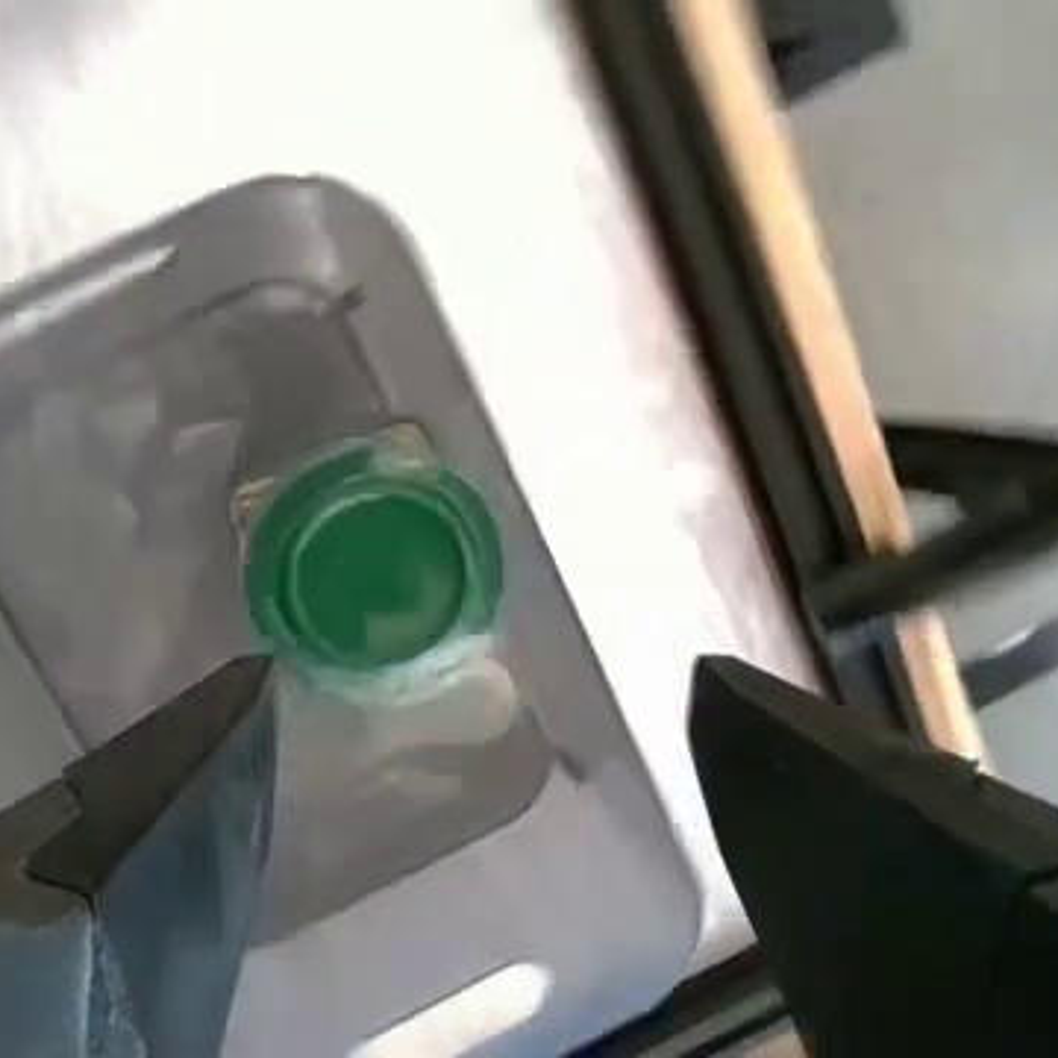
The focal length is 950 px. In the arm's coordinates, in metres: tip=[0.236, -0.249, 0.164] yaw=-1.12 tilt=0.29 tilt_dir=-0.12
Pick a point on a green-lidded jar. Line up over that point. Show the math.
Green-lidded jar: at (368, 568)
Where the gripper would land: (425, 616)
Offset right in the picture ≈ -0.009 m
Offset up in the picture ≈ 0.008 m
Picture right, in the arm's axes = (cos(yaw), sin(yaw)) = (cos(-1.12), sin(-1.12)) = (0.436, -0.900)
Picture up, in the arm's axes = (-sin(yaw), cos(yaw)) = (0.900, 0.436)
Move = offset right × picture right + offset up × picture up = -0.009 × (0.436, -0.900) + 0.008 × (0.900, 0.436) = (0.003, 0.012) m
Target = tip + move = (0.236, -0.249) + (0.003, 0.012) = (0.239, -0.237) m
Distance to move = √(0.003² + 0.012²) = 0.012 m
Already lined up (within 0.02 m)? 0.012 < 0.02, so yes
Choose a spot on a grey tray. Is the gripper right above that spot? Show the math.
Grey tray: at (10, 442)
Where the gripper would land: (425, 616)
Offset right in the picture ≈ -0.091 m
Offset up in the picture ≈ 0.026 m
Picture right, in the arm's axes = (cos(yaw), sin(yaw)) = (cos(-1.12), sin(-1.12)) = (0.436, -0.900)
Picture up, in the arm's axes = (-sin(yaw), cos(yaw)) = (0.900, 0.436)
Move = offset right × picture right + offset up × picture up = -0.091 × (0.436, -0.900) + 0.026 × (0.900, 0.436) = (-0.016, 0.093) m
Target = tip + move = (0.236, -0.249) + (-0.016, 0.093) = (0.220, -0.156) m
Distance to move = √((-0.016)² + 0.093²) = 0.094 m
Lined up (within 0.02 m)? 0.094 ≥ 0.02, so no
